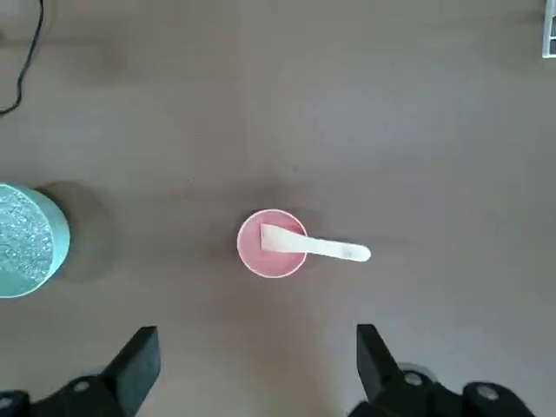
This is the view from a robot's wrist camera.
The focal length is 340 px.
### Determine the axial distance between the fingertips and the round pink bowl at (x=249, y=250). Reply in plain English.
42.7 cm from the fingertips.

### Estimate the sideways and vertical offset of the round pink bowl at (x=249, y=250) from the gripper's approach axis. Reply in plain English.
To center the round pink bowl at (x=249, y=250) on the tool axis, the gripper moves 4.4 cm to the left and 6.6 cm down.

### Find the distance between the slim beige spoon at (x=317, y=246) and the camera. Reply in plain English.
Maybe 54.8 cm.

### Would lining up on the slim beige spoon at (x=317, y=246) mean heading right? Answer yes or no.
yes

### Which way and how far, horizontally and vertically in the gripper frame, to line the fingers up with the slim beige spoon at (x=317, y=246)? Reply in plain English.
Shift 6.9 cm to the right and 5.0 cm down.

